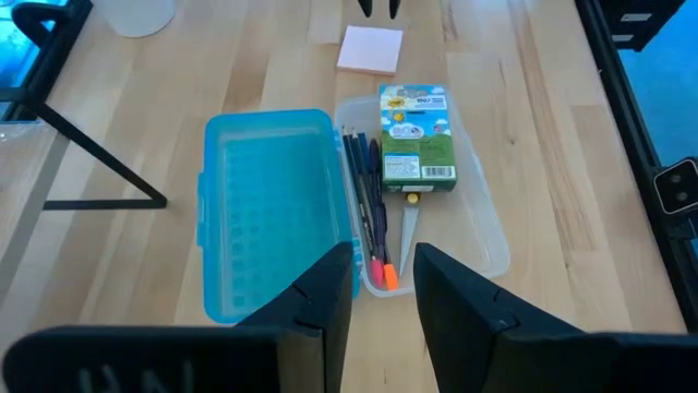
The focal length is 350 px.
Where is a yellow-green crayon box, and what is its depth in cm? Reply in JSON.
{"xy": [416, 135], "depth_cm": 36.0}
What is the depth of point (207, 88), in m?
0.456
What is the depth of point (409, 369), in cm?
30.8
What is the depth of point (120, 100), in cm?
45.4
